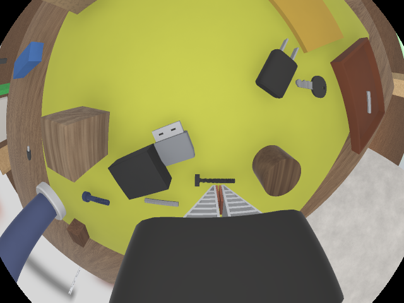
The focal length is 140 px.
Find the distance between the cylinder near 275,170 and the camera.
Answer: 0.102 meters
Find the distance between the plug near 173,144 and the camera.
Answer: 0.117 meters
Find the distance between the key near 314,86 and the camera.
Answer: 0.101 meters
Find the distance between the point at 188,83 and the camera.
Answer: 0.107 meters
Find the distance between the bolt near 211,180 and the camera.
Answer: 0.134 meters
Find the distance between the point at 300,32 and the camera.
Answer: 0.077 meters
